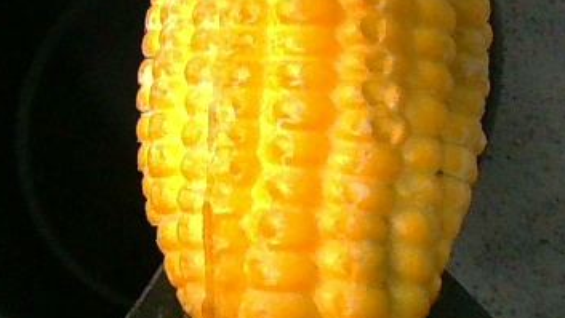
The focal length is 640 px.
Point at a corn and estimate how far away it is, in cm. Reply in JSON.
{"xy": [319, 39], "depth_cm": 7.2}
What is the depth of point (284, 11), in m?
0.073
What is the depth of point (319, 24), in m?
0.072
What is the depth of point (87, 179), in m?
0.237
